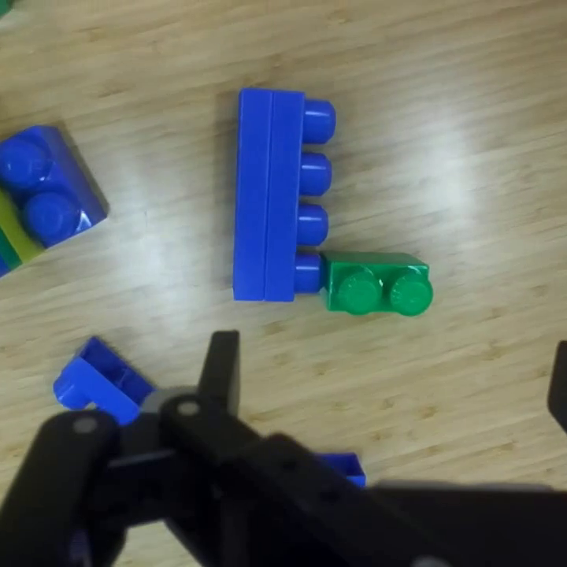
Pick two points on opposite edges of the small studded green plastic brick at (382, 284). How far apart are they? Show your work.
Real size: about 6.4 cm
Endpoints: (325, 283), (431, 285)
Size in pixels = sqrt((431 - 325)^2 + (285 - 283)^2) = 106 px
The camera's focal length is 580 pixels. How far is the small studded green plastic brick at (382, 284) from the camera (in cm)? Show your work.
Depth = focal length * real size / size in pixels = 580 * 6.4 / 106 = 35.0 cm
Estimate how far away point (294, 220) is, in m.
0.350
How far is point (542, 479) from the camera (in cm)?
45.2
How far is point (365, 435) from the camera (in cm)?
42.9
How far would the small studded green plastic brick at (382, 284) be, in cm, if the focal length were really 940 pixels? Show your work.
Depth = focal length * real size / size in pixels = 940 * 6.4 / 106 = 56.8 cm
